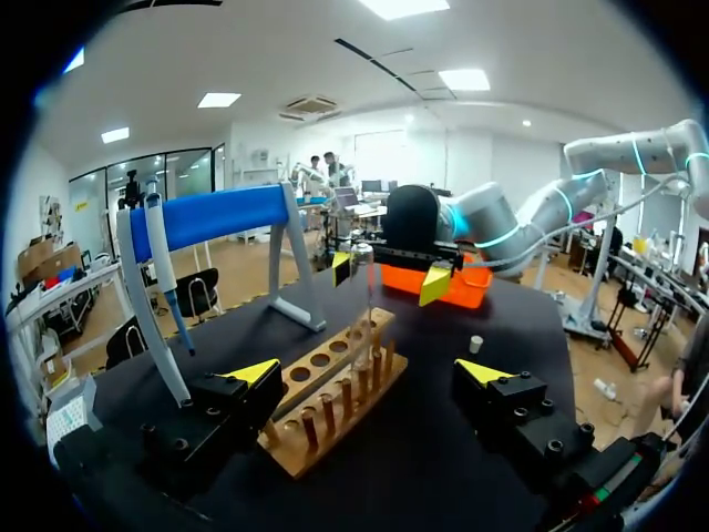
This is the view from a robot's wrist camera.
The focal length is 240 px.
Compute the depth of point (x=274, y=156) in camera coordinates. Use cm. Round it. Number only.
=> 427
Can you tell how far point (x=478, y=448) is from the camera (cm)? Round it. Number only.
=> 20
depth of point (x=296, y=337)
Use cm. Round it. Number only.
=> 41
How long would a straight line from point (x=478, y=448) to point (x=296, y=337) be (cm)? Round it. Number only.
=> 35
